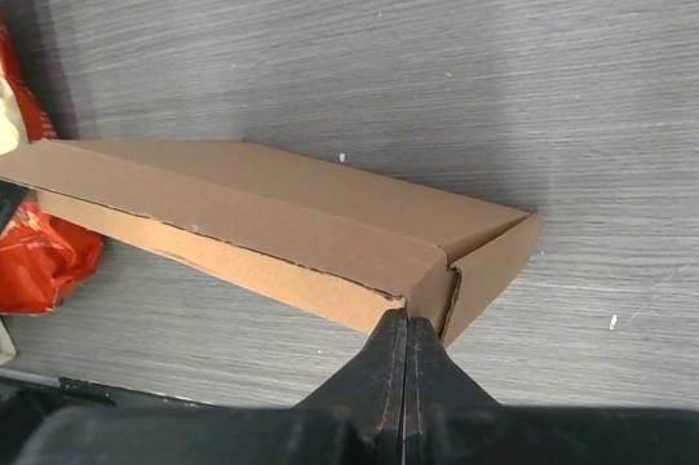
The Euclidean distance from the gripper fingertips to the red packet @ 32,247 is 36.5cm.
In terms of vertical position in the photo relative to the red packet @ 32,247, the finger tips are further down.
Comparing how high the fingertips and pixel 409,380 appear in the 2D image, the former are higher.
